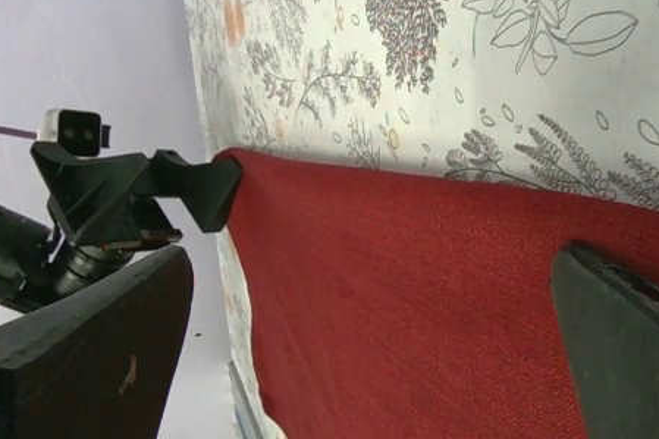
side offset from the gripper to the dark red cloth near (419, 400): right by 1.8 cm
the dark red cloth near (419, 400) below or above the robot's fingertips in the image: below
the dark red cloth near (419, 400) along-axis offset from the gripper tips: 1.1 cm
